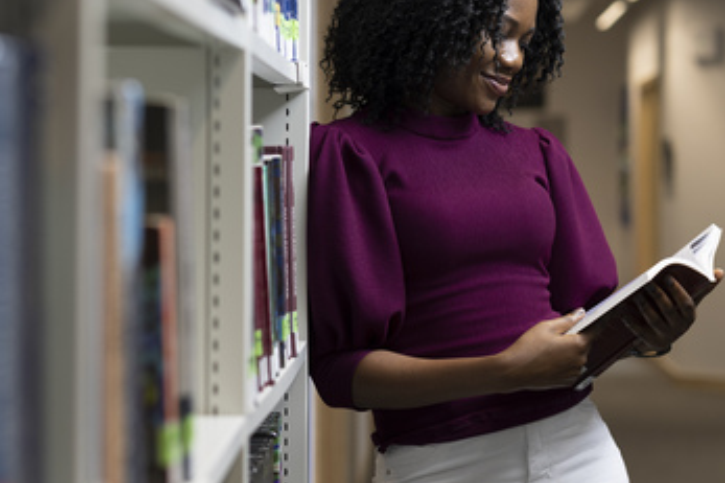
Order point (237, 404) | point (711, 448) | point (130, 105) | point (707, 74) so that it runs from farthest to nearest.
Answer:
point (707, 74), point (711, 448), point (237, 404), point (130, 105)

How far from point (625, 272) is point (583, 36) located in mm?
2354

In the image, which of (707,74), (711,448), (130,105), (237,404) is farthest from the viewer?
(707,74)

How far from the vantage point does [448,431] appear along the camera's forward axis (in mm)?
1654

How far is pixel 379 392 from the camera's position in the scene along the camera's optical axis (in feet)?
5.29

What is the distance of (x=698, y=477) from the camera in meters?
6.06

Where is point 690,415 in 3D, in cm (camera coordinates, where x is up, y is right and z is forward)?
(-104, 197, 805)

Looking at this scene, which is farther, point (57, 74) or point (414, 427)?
point (414, 427)

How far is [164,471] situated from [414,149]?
35.6 inches

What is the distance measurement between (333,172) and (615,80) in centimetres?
1166

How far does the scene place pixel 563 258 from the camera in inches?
72.5

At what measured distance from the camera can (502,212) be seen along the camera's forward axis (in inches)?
66.7

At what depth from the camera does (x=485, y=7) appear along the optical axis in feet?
5.61

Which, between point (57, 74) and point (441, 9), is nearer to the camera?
point (57, 74)

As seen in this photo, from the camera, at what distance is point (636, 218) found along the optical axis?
469 inches

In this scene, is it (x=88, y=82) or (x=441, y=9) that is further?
(x=441, y=9)

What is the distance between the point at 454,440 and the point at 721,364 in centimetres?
798

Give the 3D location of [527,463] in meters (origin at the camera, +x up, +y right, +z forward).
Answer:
(-0.28, 0.21, 1.67)

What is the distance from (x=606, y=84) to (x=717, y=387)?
179 inches

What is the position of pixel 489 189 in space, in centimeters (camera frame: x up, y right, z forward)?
(7, 16, 170)

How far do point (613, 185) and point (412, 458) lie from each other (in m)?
11.8

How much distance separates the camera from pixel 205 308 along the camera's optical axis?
115 centimetres

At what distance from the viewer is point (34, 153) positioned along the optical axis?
600mm
